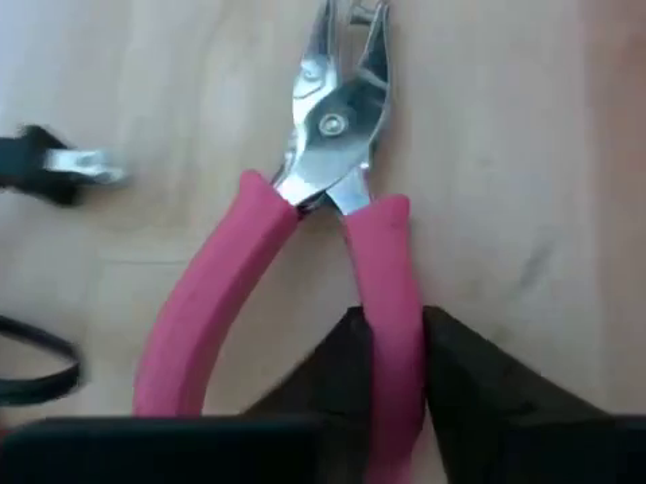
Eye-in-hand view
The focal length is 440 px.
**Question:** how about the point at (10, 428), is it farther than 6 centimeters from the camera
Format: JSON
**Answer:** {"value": true}

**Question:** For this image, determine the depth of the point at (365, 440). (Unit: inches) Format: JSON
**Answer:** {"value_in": 3.2}

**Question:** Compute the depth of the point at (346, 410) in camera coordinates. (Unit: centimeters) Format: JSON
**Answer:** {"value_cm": 6.0}

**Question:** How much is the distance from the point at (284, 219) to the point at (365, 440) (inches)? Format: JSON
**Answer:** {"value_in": 2.0}

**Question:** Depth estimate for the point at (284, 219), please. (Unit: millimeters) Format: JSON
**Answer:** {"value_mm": 101}

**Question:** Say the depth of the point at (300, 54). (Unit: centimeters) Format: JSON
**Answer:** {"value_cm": 12.9}

